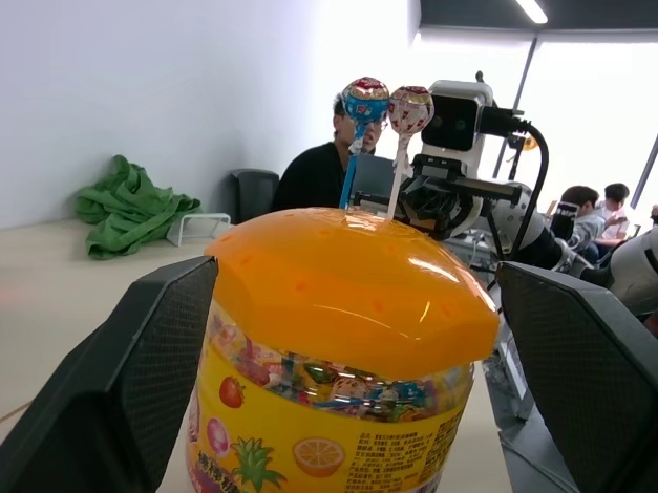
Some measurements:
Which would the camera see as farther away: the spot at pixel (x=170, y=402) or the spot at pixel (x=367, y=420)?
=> the spot at pixel (x=367, y=420)
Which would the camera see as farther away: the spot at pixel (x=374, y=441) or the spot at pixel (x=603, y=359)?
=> the spot at pixel (x=374, y=441)
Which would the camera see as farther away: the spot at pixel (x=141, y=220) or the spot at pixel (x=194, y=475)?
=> the spot at pixel (x=141, y=220)
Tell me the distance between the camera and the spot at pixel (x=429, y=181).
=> about 31.8 cm
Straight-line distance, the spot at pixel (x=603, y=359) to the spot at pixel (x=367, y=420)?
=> about 10.0 cm
